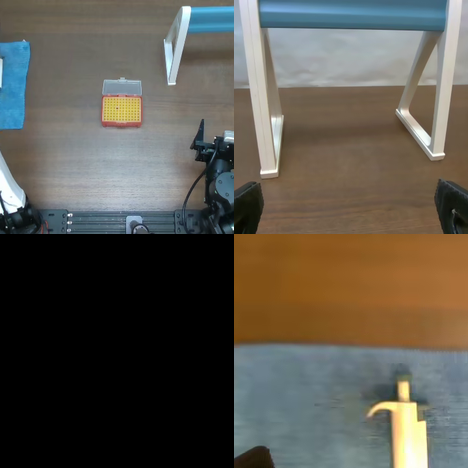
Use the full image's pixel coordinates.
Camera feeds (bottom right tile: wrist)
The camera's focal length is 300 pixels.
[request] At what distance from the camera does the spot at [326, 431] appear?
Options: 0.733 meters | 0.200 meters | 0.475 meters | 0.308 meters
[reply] 0.308 meters
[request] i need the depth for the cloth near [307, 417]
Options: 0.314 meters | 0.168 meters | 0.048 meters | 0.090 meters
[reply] 0.314 meters
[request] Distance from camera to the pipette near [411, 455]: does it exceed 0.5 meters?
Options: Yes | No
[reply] No
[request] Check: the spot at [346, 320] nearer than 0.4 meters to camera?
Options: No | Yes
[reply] Yes
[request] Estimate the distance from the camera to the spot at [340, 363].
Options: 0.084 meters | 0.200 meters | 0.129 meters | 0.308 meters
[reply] 0.308 meters
